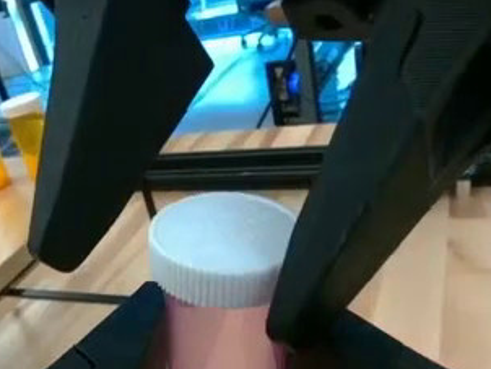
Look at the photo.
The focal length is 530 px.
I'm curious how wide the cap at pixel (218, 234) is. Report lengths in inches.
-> 0.8 in
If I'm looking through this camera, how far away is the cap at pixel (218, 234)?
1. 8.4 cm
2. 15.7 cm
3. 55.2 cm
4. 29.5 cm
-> 1.
